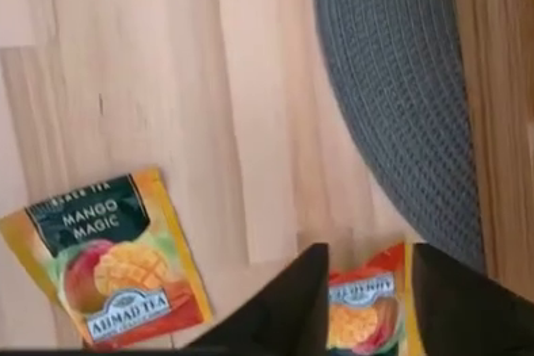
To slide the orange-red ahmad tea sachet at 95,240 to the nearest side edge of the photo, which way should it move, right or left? left
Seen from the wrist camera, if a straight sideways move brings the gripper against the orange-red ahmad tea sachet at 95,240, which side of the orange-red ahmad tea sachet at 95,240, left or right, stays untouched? left
